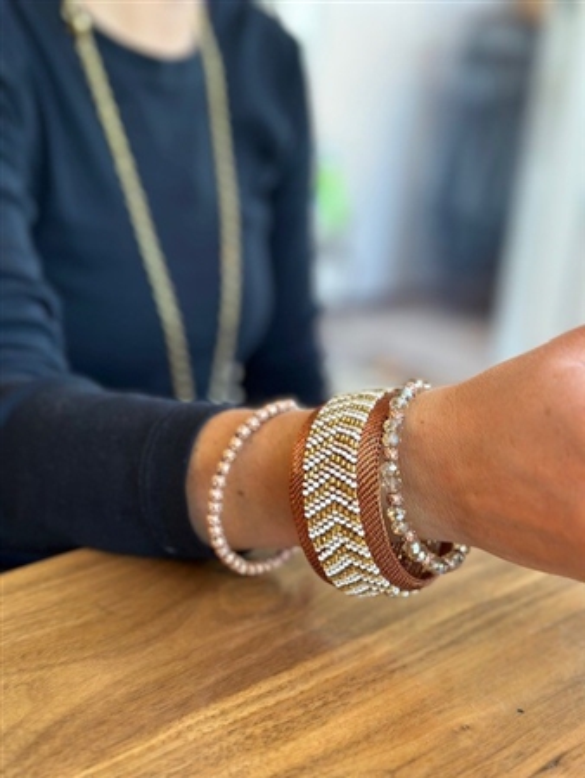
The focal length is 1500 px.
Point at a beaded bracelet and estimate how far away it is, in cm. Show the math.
Pixel: (362, 498)
Edges: (338, 396), (386, 595)
Span in pixels = √((386 − 338)² + (595 − 396)²) = 205 px
Real span ≈ 6.9 cm
Distance from the camera = focal length × real span / span in pixels = 1500 × 6.9 / 205 = 50.5 cm
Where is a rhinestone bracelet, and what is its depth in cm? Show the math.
Pixel: (395, 498)
Edges: (393, 393), (433, 574)
Span in pixels = √((433 − 393)² + (574 − 393)²) = 185 px
Real span ≈ 6.3 cm
Distance from the camera = focal length × real span / span in pixels = 1500 × 6.3 / 185 = 51.1 cm
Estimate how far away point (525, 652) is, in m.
0.513
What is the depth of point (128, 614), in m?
0.523
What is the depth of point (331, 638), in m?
0.515
